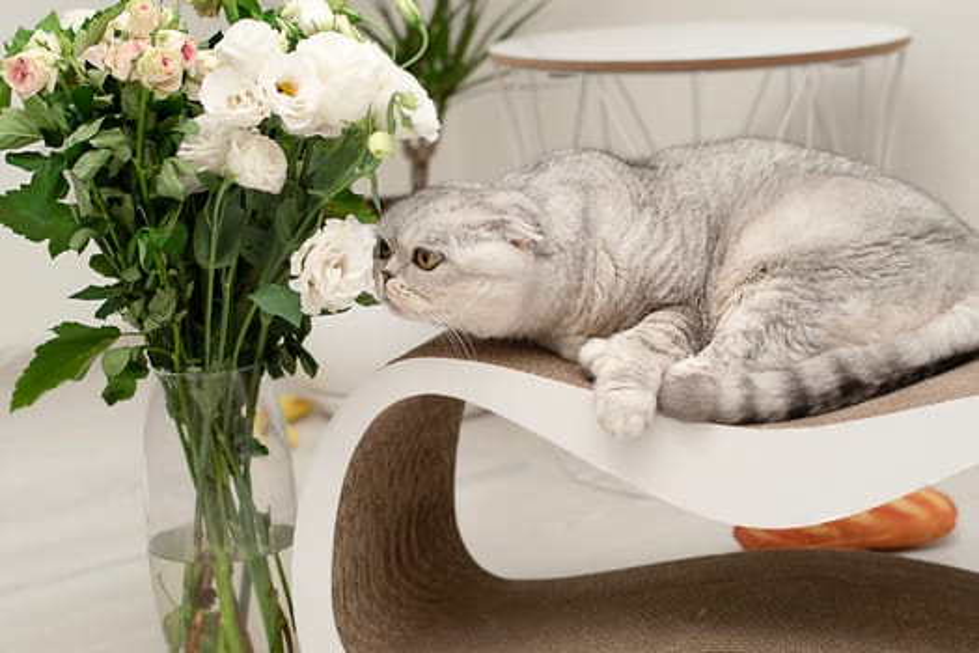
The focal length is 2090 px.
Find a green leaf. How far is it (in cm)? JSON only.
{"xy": [62, 361], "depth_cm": 161.5}
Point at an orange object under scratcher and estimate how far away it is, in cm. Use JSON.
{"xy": [866, 527], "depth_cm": 219.4}
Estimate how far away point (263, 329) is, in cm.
166.1
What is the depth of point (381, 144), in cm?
149.8
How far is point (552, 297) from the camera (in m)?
1.690
